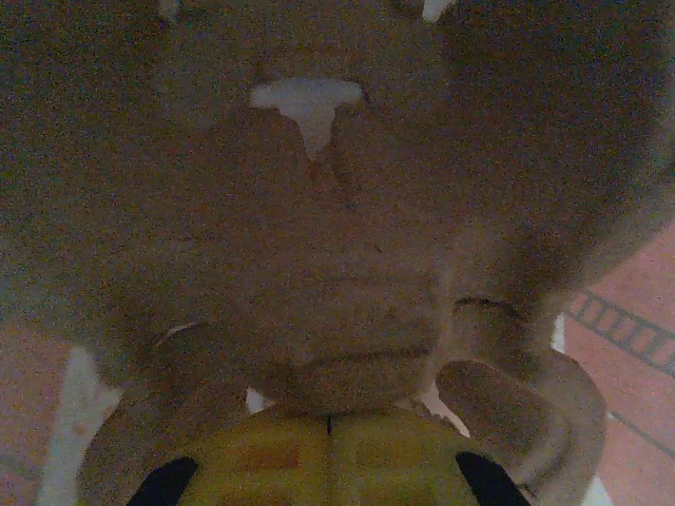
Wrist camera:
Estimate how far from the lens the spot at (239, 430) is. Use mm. 71 millimetres from the camera.
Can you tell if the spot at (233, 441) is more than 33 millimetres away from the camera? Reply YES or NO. YES.
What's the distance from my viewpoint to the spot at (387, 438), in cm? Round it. Looks like 7 centimetres.
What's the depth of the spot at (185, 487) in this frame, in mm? It's 55 millimetres away.
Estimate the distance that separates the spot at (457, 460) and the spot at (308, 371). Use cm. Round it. approx 3 centimetres
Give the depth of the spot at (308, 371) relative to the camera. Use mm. About 79 millimetres from the camera.
